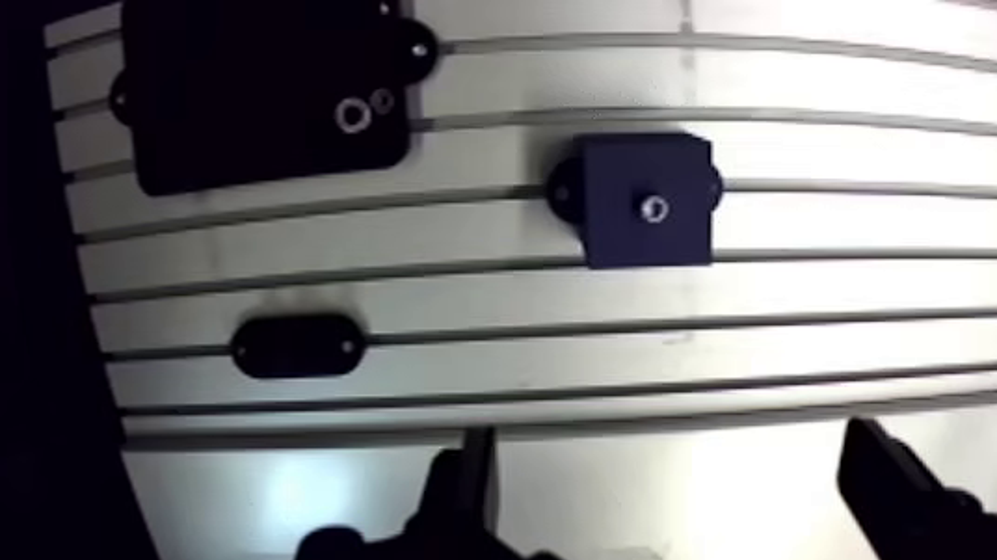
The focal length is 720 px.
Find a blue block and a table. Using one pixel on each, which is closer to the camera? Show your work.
Blue block: pixel (618, 233), depth ≈ 41.0 cm
Table: pixel (843, 280), depth ≈ 49.7 cm
Comparison: 41.0 < 49.7
Answer: blue block
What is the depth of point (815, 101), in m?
0.445
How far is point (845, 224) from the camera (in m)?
0.480
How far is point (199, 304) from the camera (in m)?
0.492
